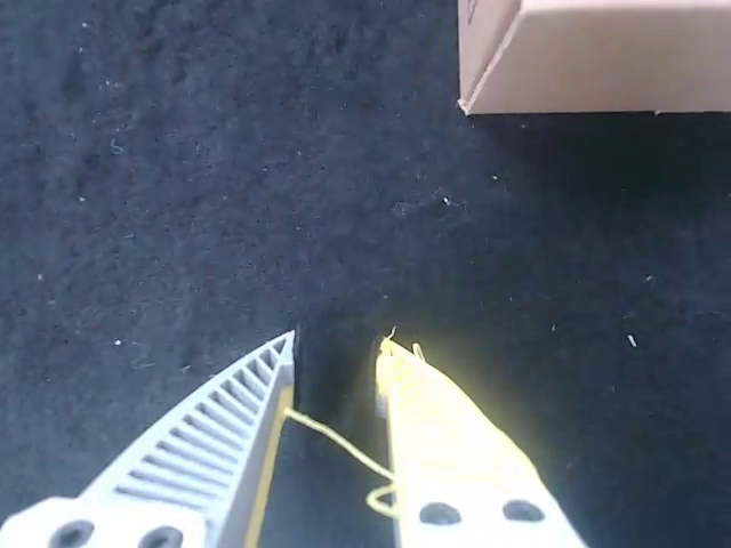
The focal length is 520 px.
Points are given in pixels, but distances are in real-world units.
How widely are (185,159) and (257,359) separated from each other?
0.205ft

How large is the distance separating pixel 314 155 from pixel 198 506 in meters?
0.09

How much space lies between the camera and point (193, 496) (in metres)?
0.08

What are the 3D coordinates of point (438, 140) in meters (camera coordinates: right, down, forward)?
(0.023, -0.034, 0.139)

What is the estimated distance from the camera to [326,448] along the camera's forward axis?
0.441 feet

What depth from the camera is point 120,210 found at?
141 millimetres

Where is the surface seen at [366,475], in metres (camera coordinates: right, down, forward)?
(0.004, 0.053, 0.133)

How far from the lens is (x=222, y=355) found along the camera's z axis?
13.7 centimetres

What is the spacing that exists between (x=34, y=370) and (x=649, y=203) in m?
0.17

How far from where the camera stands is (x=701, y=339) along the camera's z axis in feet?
0.43

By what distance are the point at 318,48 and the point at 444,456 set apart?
11.0 cm

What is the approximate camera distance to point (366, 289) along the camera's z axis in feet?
0.45

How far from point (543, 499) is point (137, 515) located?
0.191ft

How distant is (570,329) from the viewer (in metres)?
0.13

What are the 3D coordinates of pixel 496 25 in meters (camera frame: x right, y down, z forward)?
(0.029, -0.048, 0.104)

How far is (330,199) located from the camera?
5.48 inches

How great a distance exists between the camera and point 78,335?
139 millimetres

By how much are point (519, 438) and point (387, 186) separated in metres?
0.07
